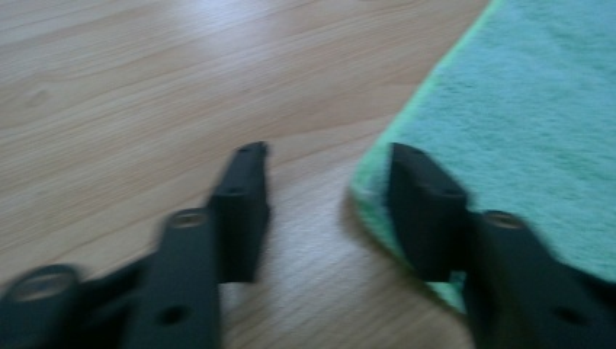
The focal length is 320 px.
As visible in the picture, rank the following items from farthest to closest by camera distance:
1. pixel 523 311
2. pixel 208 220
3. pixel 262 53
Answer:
pixel 262 53 > pixel 208 220 > pixel 523 311

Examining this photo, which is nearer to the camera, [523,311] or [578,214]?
[523,311]

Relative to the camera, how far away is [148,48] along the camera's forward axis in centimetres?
14.3

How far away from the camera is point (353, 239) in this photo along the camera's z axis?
105 mm

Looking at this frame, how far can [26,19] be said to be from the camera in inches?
5.85

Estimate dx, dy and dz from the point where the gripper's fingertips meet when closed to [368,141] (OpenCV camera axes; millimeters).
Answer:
(14, -15, 12)

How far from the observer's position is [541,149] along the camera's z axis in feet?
0.409

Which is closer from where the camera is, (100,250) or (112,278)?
(112,278)

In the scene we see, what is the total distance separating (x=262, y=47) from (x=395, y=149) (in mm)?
86

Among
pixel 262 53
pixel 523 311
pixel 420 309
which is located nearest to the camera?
pixel 523 311

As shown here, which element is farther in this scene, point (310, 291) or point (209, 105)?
point (209, 105)

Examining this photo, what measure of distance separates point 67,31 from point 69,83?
0.034m

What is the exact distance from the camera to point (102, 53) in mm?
141

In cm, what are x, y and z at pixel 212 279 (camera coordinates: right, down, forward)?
(-1.7, 1.9, 5.6)

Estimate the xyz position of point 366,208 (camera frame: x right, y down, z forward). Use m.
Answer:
(0.020, 0.011, 0.106)

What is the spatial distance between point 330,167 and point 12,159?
0.382ft

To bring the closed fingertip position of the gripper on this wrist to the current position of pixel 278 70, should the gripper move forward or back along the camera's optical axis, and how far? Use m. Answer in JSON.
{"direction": "forward", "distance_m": 0.028}

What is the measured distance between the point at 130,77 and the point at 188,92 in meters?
0.027

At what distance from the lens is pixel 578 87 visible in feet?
0.463

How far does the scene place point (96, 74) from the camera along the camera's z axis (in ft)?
0.441

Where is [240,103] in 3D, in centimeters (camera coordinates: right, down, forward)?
(-2.8, -2.9, 13.0)

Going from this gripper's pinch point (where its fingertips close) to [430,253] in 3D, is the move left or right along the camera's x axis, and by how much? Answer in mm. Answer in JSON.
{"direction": "right", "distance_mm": 19}

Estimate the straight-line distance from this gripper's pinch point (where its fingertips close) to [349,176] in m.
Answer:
0.007

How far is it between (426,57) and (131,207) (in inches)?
5.45

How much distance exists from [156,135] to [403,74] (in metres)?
0.107

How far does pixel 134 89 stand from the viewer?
0.431 feet

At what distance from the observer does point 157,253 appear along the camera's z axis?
6.2 cm
